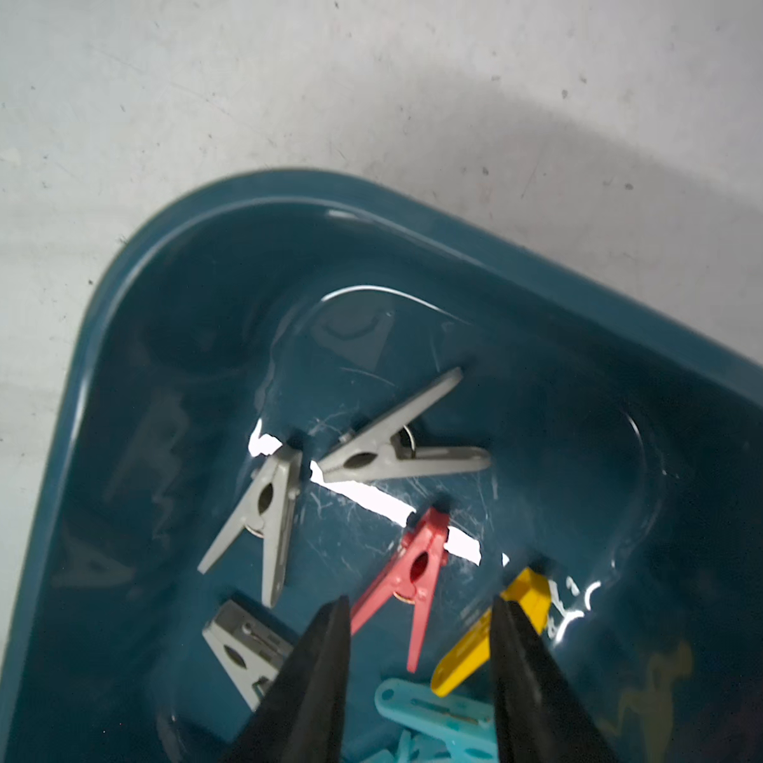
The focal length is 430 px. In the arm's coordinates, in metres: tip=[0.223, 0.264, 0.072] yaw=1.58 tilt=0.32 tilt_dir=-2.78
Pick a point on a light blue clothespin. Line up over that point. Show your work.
Light blue clothespin: pixel (450, 719)
Spot straight below the gripper: (442, 513)
Gap right in the picture: about 0.004 m
Gap up in the picture: about -0.074 m
Picture right, in the arm's axes = (cos(yaw), sin(yaw)) = (cos(1.58), sin(1.58)) = (-0.009, 1.000)
Picture up, in the arm's axes = (-sin(yaw), cos(yaw)) = (-1.000, -0.009)
Move = gap right * picture right + gap up * picture up = 0.004 * (-0.009, 1.000) + (-0.074) * (-1.000, -0.009) = (0.074, 0.005) m
Goal = tip + move = (0.223, 0.264) + (0.074, 0.005) = (0.297, 0.269) m
Distance to move = sqrt(0.074^2 + 0.005^2) = 0.074 m
Lined up already (within 0.02 m)? 0.074 >= 0.02, so no
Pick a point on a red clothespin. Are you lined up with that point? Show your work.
Red clothespin: pixel (407, 578)
Spot straight below the gripper: (442, 513)
Gap right in the picture: about -0.011 m
Gap up in the picture: about -0.021 m
Picture right, in the arm's axes = (cos(yaw), sin(yaw)) = (cos(1.58), sin(1.58)) = (-0.009, 1.000)
Picture up, in the arm's axes = (-sin(yaw), cos(yaw)) = (-1.000, -0.009)
Move = gap right * picture right + gap up * picture up = -0.011 * (-0.009, 1.000) + (-0.021) * (-1.000, -0.009) = (0.021, -0.011) m
Goal = tip + move = (0.223, 0.264) + (0.021, -0.011) = (0.244, 0.253) m
Distance to move = sqrt(0.021^2 + (-0.011)^2) = 0.024 m
Lined up (within 0.02 m)? 0.024 >= 0.02, so no
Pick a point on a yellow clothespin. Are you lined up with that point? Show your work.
Yellow clothespin: pixel (475, 650)
Spot straight below the gripper: (442, 513)
Gap right in the picture: about 0.014 m
Gap up in the picture: about -0.047 m
Picture right, in the arm's axes = (cos(yaw), sin(yaw)) = (cos(1.58), sin(1.58)) = (-0.009, 1.000)
Picture up, in the arm's axes = (-sin(yaw), cos(yaw)) = (-1.000, -0.009)
Move = gap right * picture right + gap up * picture up = 0.014 * (-0.009, 1.000) + (-0.047) * (-1.000, -0.009) = (0.047, 0.014) m
Goal = tip + move = (0.223, 0.264) + (0.047, 0.014) = (0.270, 0.278) m
Distance to move = sqrt(0.047^2 + 0.014^2) = 0.049 m
Lined up (within 0.02 m)? 0.049 >= 0.02, so no
